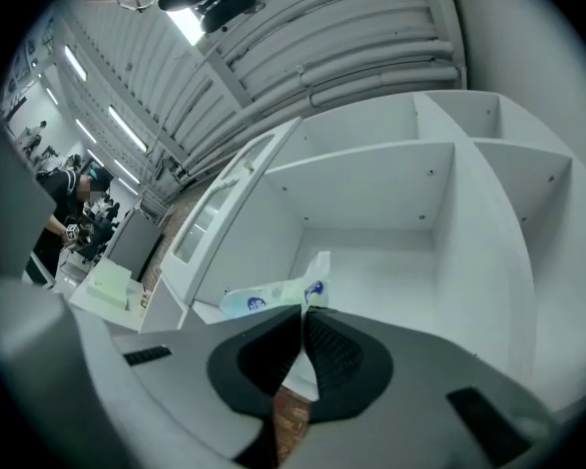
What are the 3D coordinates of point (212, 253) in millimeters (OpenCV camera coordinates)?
(-146, 34, 260)

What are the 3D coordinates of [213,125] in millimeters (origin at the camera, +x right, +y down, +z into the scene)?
(-1098, -1465, 1678)

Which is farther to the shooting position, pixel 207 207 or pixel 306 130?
pixel 306 130

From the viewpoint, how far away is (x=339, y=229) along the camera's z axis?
435 mm

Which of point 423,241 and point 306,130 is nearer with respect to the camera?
point 423,241

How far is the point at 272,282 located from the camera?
39.1 centimetres

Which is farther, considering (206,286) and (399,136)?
(399,136)

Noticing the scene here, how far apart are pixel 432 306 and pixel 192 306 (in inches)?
17.91

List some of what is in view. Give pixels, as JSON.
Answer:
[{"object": "pack", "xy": [253, 299]}]

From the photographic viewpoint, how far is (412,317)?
9.28 inches

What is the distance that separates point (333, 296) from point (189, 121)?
2786mm

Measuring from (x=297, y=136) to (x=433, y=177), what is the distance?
1.370 feet

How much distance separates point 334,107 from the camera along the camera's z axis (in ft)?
2.723

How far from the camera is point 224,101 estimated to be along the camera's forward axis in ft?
4.377

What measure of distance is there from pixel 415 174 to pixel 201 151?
2.227 m

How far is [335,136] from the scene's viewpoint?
470 millimetres

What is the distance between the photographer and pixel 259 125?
1.137m

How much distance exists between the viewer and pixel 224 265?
0.919 ft
